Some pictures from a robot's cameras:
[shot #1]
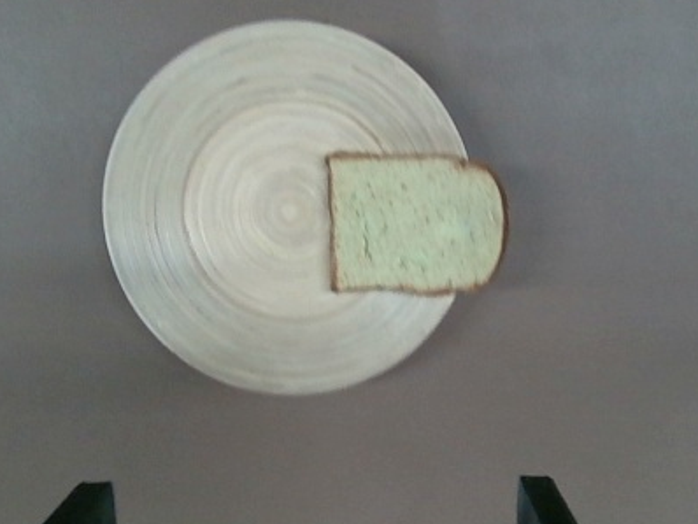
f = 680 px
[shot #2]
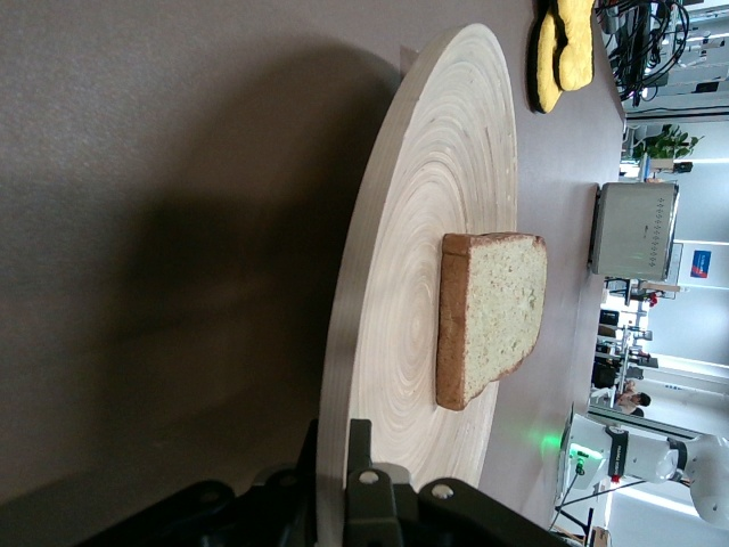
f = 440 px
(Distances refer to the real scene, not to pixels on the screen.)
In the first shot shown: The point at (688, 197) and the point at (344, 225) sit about 289 mm from each other.
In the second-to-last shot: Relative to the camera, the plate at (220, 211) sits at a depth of 578 mm.
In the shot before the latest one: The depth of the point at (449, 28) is 553 mm.
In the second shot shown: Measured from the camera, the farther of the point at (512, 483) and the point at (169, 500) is the point at (512, 483).
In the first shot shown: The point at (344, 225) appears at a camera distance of 553 mm.
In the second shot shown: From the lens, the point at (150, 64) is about 128 mm away.
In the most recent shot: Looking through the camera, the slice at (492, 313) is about 304 mm away.
